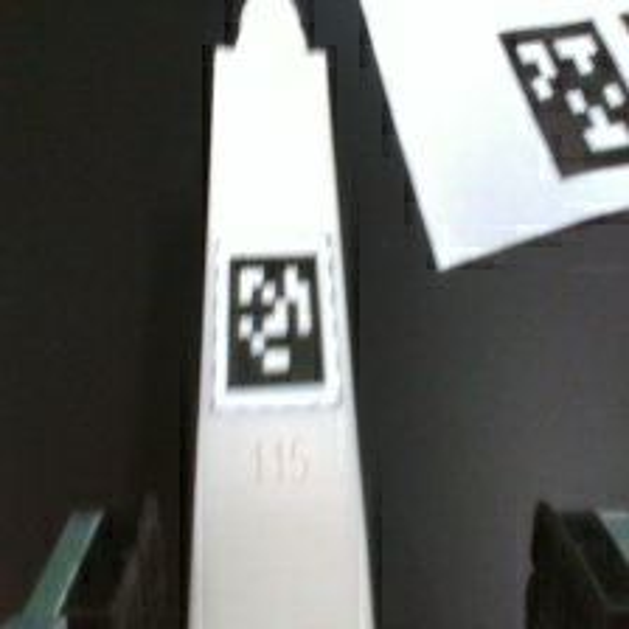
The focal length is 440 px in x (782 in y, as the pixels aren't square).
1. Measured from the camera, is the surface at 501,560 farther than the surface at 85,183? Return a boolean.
false
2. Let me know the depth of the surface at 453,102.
About 0.170 meters from the camera.
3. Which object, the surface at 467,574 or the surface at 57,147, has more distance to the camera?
That's the surface at 57,147.
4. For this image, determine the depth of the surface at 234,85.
The depth is 0.120 meters.
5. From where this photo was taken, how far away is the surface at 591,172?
0.162 meters, roughly.
